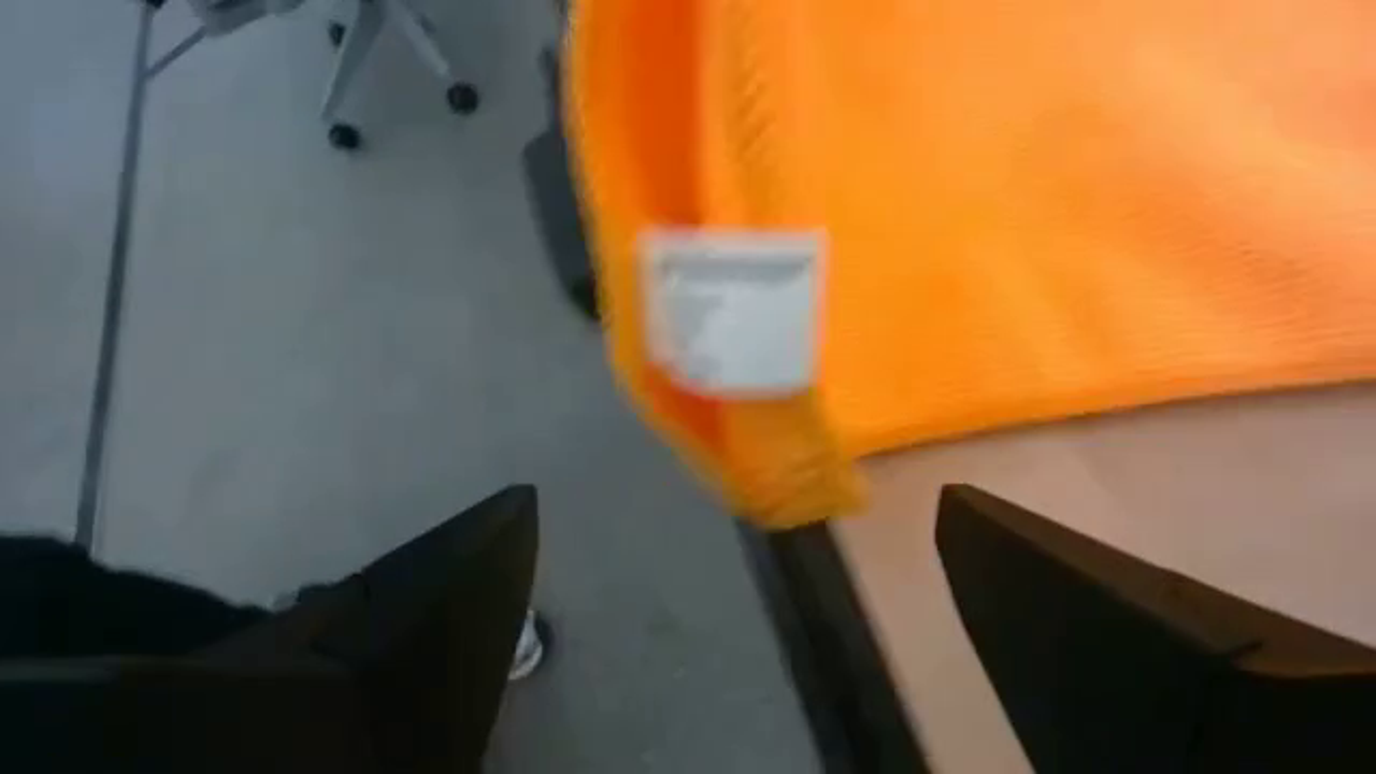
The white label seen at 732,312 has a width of 2.3 centimeters.
